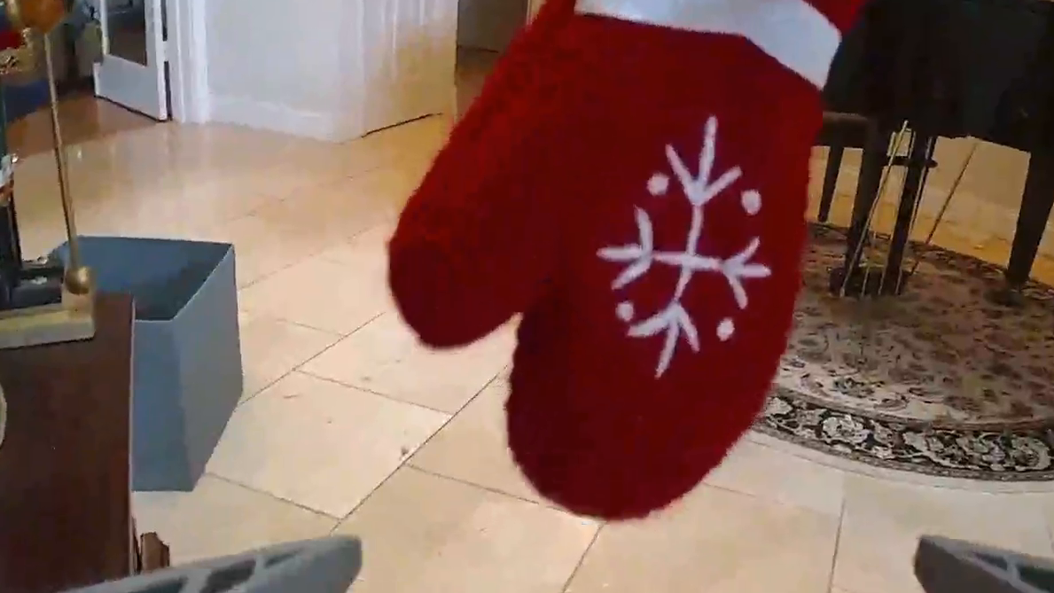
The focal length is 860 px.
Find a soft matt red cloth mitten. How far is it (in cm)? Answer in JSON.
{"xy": [610, 198], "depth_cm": 13.8}
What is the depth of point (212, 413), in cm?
153.2
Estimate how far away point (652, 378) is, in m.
0.15
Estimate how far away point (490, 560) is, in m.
1.38
